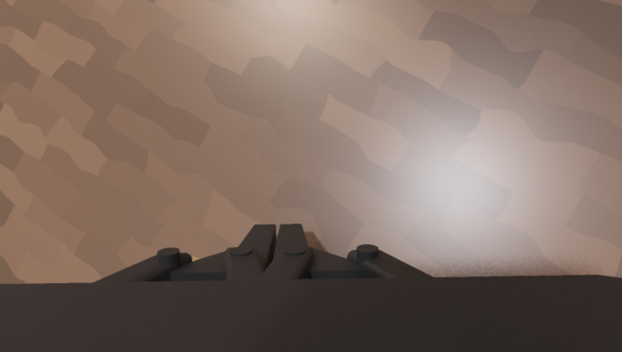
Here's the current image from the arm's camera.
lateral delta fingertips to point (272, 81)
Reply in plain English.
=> For point (272, 81): 0.003 metres left.
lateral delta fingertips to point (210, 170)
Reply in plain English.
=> For point (210, 170): 0.022 metres left.
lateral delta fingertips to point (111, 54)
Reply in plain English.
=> For point (111, 54): 0.061 metres left.
